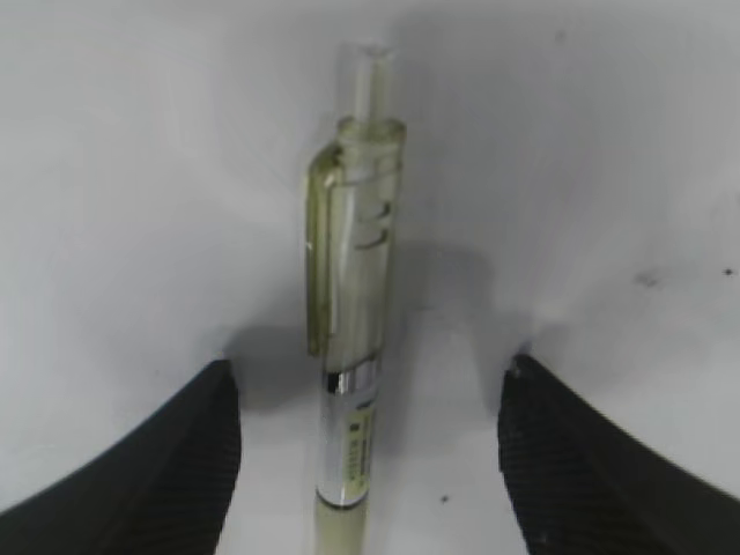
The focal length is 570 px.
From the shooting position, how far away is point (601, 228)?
10.2 cm

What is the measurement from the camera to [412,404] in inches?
4.91

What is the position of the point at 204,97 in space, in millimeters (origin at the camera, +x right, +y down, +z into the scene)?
(-27, -26, 93)

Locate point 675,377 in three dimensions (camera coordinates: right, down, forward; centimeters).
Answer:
(6.3, 2.5, 11.9)

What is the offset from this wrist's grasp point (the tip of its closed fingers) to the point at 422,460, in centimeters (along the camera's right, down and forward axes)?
(1.3, 2.3, 1.2)

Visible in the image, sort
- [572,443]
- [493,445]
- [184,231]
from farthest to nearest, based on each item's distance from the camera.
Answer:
[493,445], [184,231], [572,443]

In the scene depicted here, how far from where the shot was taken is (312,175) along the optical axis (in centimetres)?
9.3

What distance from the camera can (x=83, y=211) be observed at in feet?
0.340

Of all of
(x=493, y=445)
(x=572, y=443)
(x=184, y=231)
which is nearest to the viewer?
(x=572, y=443)

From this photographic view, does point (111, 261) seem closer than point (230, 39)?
No

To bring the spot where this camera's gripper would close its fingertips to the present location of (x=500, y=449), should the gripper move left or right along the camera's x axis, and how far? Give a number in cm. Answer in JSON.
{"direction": "right", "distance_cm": 2.8}

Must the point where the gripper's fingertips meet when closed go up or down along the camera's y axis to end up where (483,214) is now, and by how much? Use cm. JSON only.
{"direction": "up", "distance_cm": 3.3}

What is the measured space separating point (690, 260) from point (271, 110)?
0.080 m

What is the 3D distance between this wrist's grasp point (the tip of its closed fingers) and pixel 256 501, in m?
0.050

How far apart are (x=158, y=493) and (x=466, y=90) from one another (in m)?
0.074

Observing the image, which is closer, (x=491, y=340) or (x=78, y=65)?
(x=78, y=65)

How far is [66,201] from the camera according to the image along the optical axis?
10.3cm

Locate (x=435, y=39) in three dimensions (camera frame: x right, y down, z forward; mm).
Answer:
(10, -33, 88)

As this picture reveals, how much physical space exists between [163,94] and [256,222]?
0.086 ft

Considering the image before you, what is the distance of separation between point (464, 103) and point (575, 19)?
0.020 meters

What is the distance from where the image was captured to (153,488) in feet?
0.245

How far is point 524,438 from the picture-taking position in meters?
0.104

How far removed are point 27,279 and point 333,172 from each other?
67 mm

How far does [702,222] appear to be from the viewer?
0.101 metres

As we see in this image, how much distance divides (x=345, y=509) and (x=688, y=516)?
79 mm

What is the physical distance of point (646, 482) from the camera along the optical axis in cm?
7.3

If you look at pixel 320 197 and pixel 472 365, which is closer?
pixel 320 197
